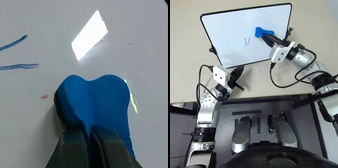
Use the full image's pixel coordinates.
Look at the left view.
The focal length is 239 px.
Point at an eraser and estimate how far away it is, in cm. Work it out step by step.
Pixel: (96, 106)
Edges: (60, 118), (127, 115)
Apparent span = √((127 - 60)² + (118 - 115)²) = 67 px
Real span ≈ 3.2 cm
Depth = focal length · real span / apparent span = 239 · 3.2 / 67 = 11.4 cm
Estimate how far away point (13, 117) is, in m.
0.123
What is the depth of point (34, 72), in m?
0.133
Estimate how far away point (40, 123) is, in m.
0.122
